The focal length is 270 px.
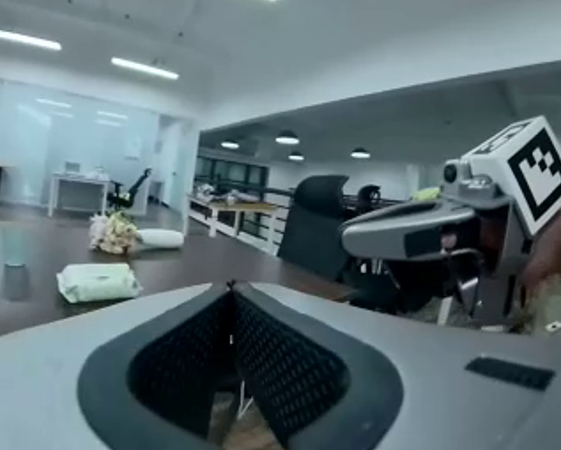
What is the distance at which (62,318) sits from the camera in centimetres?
43.4

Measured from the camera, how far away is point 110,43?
151.80 inches

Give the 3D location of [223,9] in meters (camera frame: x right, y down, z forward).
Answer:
(-0.743, -3.249, 3.142)

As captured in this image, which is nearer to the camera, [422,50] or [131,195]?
[422,50]

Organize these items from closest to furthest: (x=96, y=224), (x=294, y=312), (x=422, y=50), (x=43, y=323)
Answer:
(x=294, y=312) < (x=43, y=323) < (x=96, y=224) < (x=422, y=50)

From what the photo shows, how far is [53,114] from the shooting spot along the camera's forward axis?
3678mm

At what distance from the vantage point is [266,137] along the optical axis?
5633 millimetres

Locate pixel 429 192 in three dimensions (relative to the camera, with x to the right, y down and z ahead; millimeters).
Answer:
(1067, -189, 1875)

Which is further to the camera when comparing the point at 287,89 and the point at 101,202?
the point at 101,202

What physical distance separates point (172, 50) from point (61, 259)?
17.927 feet

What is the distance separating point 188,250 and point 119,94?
5.238 m

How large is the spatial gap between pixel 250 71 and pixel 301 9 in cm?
148.3

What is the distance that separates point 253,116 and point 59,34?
4405mm

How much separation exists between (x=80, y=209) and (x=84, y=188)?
1.425ft

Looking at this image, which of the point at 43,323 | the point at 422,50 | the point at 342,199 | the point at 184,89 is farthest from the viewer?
the point at 184,89

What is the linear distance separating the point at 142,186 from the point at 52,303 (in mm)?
5195

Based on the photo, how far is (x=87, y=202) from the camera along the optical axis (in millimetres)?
4396

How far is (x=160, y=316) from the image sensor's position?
0.085 m

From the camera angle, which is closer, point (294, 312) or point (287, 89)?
point (294, 312)

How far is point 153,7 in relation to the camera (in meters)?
3.017

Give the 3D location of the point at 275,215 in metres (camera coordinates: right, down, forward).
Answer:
(-0.070, -0.131, 3.785)

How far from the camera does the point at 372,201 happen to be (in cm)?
211.6

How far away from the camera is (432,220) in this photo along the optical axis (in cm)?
19.2
